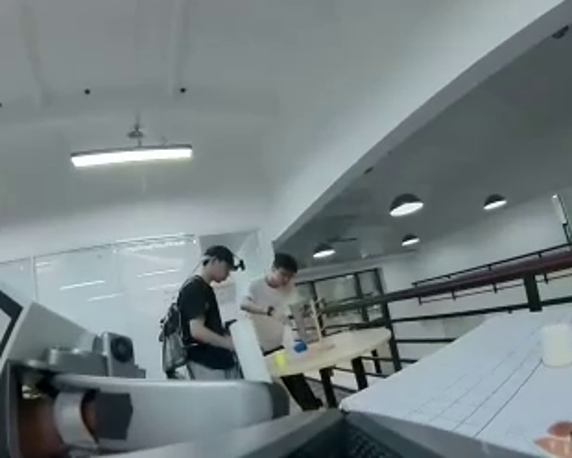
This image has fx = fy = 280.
**What is the depth separation between the white cup seen at (558, 344) and the spot at (170, 80), the farther of the two in cm?**
246cm

**Distance of the spot at (126, 95) from the lens in cm?**
290cm

**Does the spot at (104, 277) lie beyond 580cm of the camera? Yes or no?**
no

**the spot at (362, 137) or the spot at (168, 61) nearer to camera**
the spot at (362, 137)

**i need the depth for the spot at (399, 401)
Answer in cm.**
57cm

**Say the depth of the spot at (523, 204). Answer in cm.**
489cm

